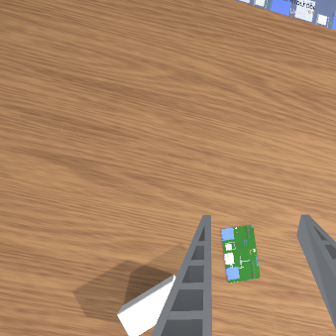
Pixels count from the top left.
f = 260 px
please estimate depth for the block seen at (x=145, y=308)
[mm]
It's roughly 357 mm from the lens.
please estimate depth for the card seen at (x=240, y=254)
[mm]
It's roughly 394 mm from the lens.
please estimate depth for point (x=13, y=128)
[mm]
It's roughly 459 mm from the lens.
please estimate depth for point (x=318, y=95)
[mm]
It's roughly 431 mm from the lens.
